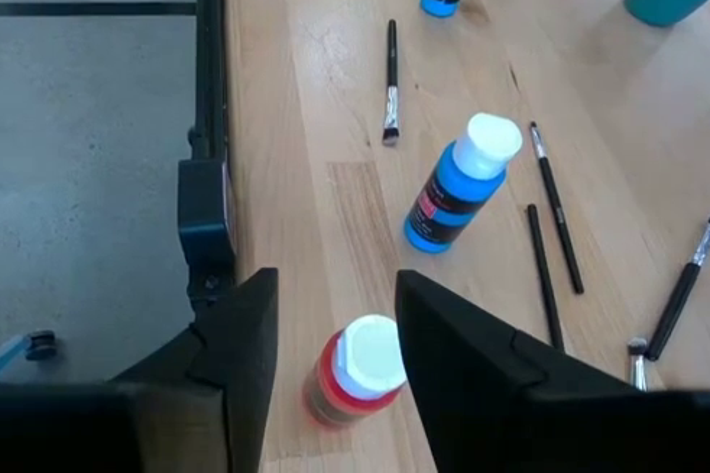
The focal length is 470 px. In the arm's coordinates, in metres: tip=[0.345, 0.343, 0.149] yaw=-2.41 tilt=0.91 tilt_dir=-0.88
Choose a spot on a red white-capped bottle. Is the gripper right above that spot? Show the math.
Red white-capped bottle: pixel (355, 373)
Where the gripper would land: (313, 381)
Gap right in the image ≈ 0.011 m
Gap up in the image ≈ -0.006 m
Image right, in the arm's axes = (cos(yaw), sin(yaw)) = (cos(-2.41), sin(-2.41)) = (-0.744, -0.668)
Image up, in the arm's axes = (-sin(yaw), cos(yaw)) = (0.668, -0.744)
Move = gap right × image right + gap up × image up = 0.011 × (-0.744, -0.668) + (-0.006) × (0.668, -0.744) = (-0.012, -0.003) m
Goal = tip + move = (0.345, 0.343) + (-0.012, -0.003) = (0.333, 0.340) m
Distance to move = √((-0.012)² + (-0.003)²) = 0.012 m
Lined up (within 0.02 m)? 0.012 < 0.02, so yes
